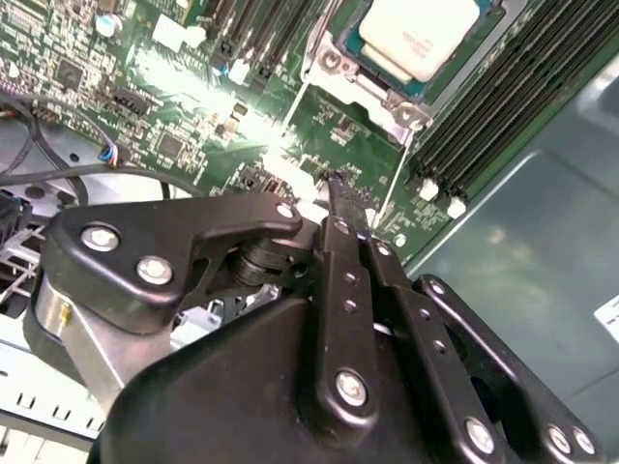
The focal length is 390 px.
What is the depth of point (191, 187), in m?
0.213
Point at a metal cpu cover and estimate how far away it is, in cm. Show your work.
Pixel: (334, 72)
Edges: (315, 55), (410, 133)
Apparent size = sqrt((410 - 315)^2 + (133 - 55)^2) = 123 px
Actual size ≈ 6.1 cm
Depth = focal length * actual size / apparent size = 390 * 6.1 / 123 = 19.3 cm
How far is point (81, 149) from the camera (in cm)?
22.8
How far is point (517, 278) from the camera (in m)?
0.174
